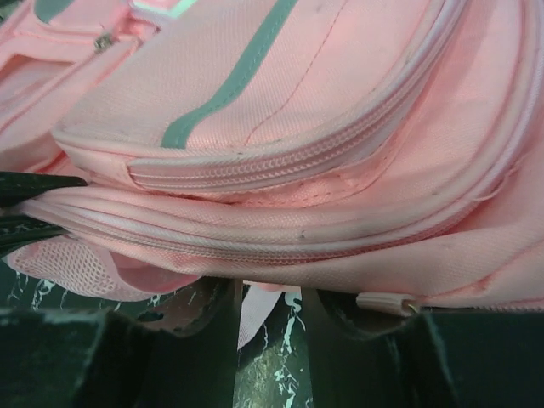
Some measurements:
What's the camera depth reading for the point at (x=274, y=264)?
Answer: Depth: 9.1cm.
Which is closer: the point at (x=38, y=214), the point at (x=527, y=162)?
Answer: The closer one is the point at (x=527, y=162).
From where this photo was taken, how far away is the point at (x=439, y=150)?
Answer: I'd estimate 9.2cm.
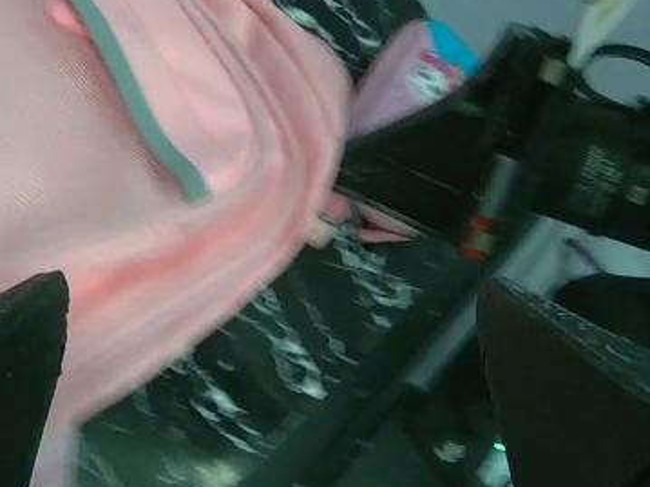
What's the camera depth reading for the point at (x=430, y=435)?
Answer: Depth: 50.1cm.
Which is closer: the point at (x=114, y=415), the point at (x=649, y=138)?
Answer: The closer one is the point at (x=649, y=138).
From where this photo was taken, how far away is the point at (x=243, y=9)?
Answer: I'd estimate 34.6cm.
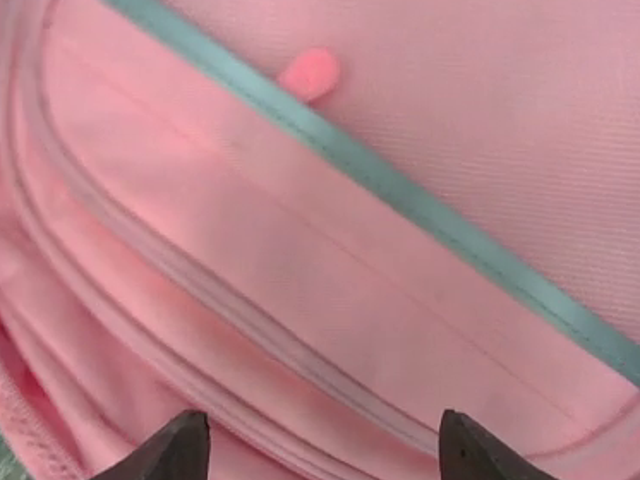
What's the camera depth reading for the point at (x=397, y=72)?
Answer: Depth: 20.3cm.
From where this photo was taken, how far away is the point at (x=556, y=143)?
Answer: I'd estimate 20.0cm.
